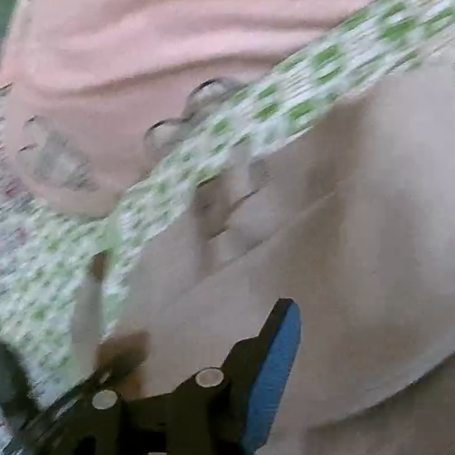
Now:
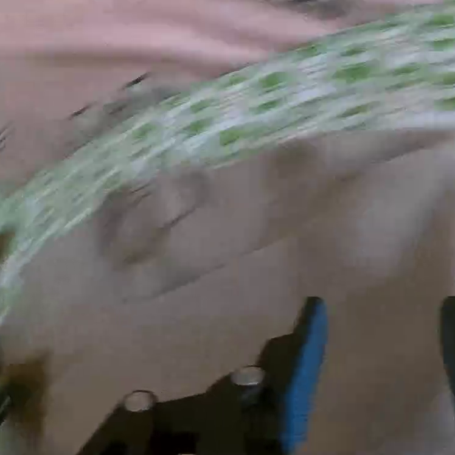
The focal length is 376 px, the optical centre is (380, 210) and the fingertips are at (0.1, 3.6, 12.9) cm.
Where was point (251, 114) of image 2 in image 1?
[316, 87]
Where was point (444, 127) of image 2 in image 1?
out of view
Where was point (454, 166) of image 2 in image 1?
out of view
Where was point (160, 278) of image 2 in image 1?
[237, 245]
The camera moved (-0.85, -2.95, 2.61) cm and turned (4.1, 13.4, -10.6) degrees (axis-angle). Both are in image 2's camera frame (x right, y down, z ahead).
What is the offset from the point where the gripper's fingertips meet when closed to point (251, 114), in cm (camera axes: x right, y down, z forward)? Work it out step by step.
Same point in image 1: (316, 87)
Lens distortion: too large to triangulate
Depth ≈ 31.9 cm
Right of the camera ≈ -11.8 cm
Down from the camera ≈ -8.7 cm
From the fingertips = (right, down, depth) − fingertips = (-11.8, -8.7, 31.9) − (0.1, 3.6, 12.9) = (-11.9, -12.3, 19.0) cm
If I closed now, would that point be between the fingertips? no
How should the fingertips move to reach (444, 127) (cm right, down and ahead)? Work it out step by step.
Same point in image 1: out of view, so can't triangulate
Depth ≈ 21.4 cm
Right of the camera ≈ 3.7 cm
Down from the camera ≈ -4.9 cm
From the fingertips = (right, down, depth) − fingertips = (3.7, -4.9, 21.4) − (0.1, 3.6, 12.9) = (3.6, -8.5, 8.5) cm
If I closed now, would that point be between the fingertips? no
